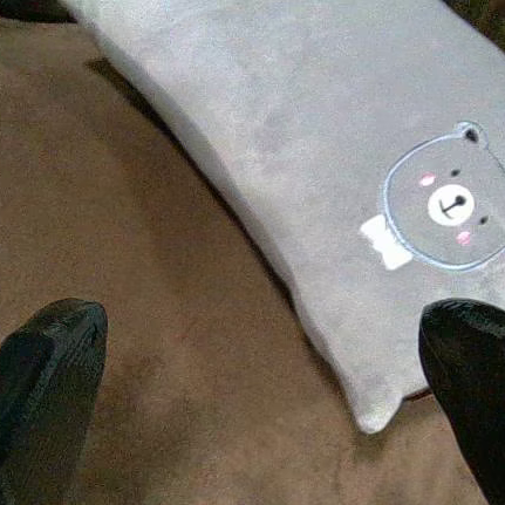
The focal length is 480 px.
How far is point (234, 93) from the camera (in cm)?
27.8
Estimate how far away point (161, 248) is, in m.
0.348
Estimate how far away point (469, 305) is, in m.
0.093
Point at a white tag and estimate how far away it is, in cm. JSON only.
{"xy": [396, 257], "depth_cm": 22.3}
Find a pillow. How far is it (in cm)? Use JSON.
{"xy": [398, 170], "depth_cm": 23.4}
